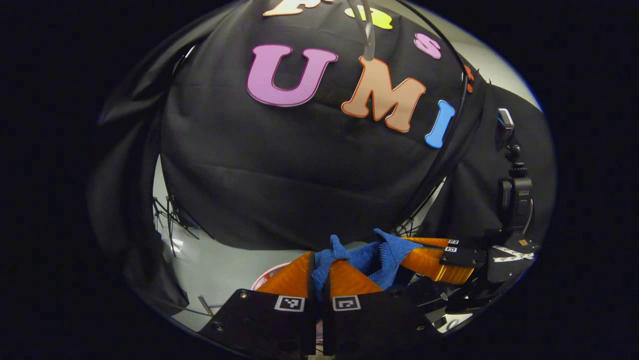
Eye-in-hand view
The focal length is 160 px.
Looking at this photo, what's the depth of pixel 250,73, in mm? 374 mm, roughly.
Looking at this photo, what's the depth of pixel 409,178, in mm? 681 mm, roughly.
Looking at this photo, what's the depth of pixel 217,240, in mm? 791 mm, roughly.
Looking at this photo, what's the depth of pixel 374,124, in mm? 544 mm, roughly.
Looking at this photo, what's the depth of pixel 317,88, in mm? 444 mm, roughly.
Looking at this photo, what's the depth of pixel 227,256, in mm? 754 mm, roughly.
